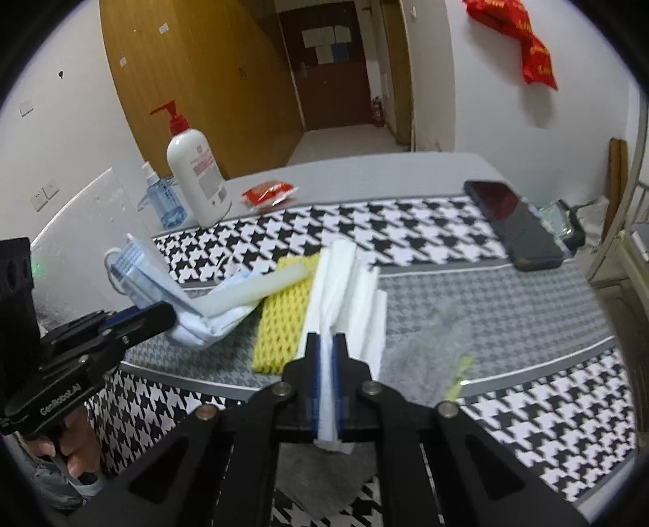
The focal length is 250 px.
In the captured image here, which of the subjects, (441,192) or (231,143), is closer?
(441,192)

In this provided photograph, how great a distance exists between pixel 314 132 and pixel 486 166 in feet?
11.315

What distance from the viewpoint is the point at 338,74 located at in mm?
2590

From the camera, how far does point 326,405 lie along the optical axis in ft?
0.310

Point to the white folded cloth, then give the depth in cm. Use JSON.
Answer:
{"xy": [345, 292], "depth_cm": 13.5}

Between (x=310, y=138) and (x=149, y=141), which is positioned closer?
(x=149, y=141)

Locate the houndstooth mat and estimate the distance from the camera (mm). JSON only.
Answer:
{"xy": [406, 227], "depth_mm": 255}

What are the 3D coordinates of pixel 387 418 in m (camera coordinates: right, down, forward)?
(0.019, 0.043, 0.064)

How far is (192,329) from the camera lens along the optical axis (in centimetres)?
14.4

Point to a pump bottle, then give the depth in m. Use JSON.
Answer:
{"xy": [199, 178], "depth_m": 0.287}

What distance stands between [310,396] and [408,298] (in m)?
0.141

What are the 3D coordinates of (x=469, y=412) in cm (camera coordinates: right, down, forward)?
(9.4, 8.9, 12.4)

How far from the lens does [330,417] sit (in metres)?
0.092

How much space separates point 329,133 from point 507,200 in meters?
3.329

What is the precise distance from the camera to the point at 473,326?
0.165 m

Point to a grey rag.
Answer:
(430, 345)

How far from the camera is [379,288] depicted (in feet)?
0.680

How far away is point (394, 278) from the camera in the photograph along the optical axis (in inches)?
8.36

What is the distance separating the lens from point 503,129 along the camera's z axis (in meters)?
0.839

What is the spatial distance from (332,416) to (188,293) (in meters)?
0.224

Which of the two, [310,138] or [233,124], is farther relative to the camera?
[310,138]
